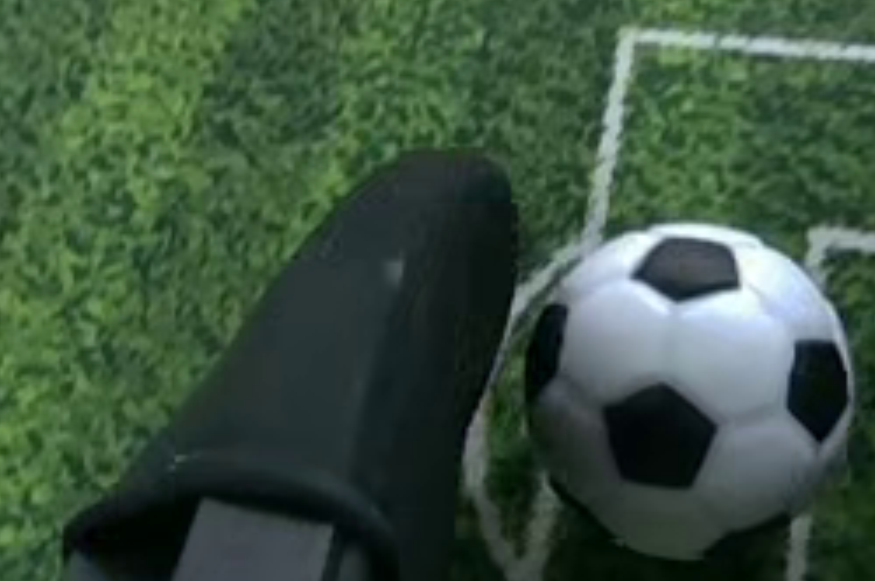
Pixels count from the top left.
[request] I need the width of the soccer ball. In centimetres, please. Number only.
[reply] 2.3
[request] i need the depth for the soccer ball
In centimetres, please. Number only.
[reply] 9.4
